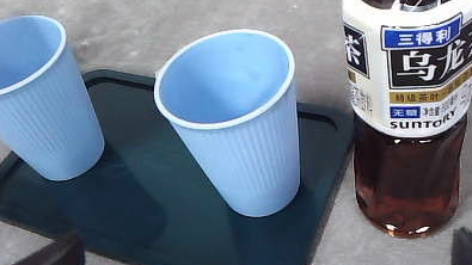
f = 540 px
Let me know if the dark tray seen at (145, 209) or the bottle seen at (414, 4) is nearer to the fingertips.
A) the dark tray
B) the bottle
B) the bottle
